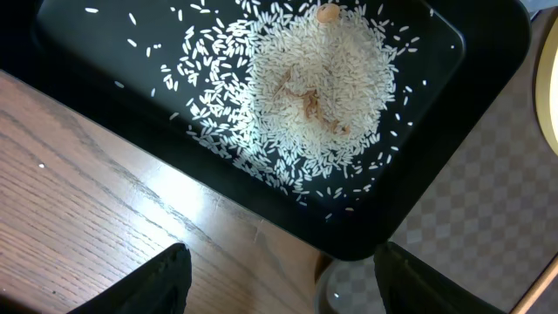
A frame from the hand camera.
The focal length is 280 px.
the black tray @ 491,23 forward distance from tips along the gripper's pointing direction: 13 cm
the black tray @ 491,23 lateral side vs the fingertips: right
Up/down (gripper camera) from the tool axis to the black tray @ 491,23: up
